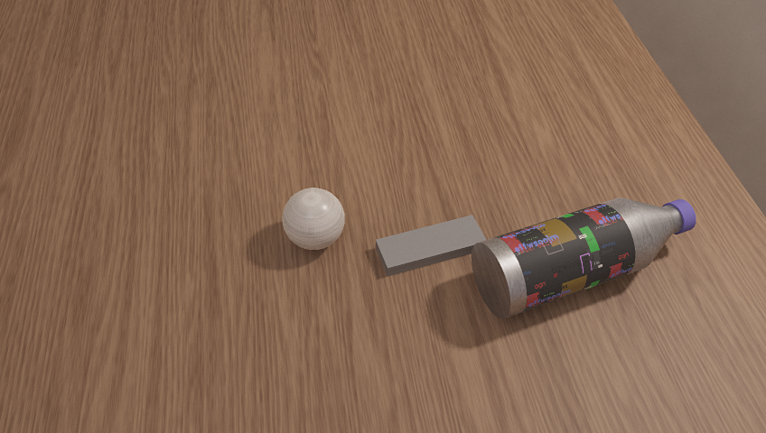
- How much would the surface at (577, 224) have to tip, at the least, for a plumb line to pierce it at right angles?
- Approx. 10 deg.
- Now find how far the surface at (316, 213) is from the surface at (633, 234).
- Approx. 27.0 cm.
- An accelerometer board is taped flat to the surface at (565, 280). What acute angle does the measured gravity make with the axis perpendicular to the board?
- Approx. 67 deg.
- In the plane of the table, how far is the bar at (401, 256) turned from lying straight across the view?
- Approx. 19 deg.
